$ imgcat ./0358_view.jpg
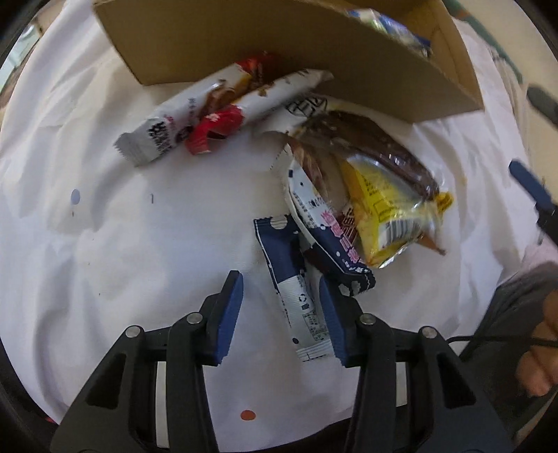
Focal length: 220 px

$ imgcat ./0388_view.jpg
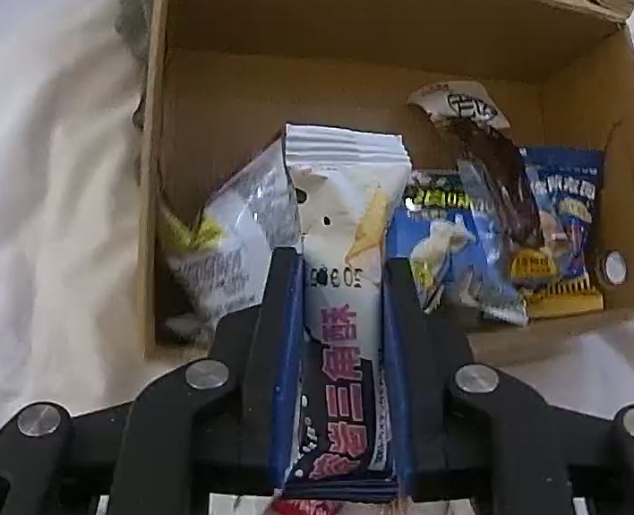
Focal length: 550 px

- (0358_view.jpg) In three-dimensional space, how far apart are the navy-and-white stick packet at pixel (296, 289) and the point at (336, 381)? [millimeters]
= 85
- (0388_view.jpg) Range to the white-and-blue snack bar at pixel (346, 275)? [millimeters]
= 112
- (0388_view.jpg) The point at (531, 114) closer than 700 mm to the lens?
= yes
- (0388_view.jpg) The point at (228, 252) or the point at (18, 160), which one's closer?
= point at (228, 252)
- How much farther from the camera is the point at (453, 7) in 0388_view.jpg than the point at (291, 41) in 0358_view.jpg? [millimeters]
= 186
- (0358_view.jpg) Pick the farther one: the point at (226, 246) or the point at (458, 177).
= point at (458, 177)
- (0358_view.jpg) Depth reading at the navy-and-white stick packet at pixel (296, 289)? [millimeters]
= 107
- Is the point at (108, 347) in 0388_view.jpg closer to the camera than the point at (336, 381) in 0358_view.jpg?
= no
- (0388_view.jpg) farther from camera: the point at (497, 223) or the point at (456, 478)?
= point at (497, 223)
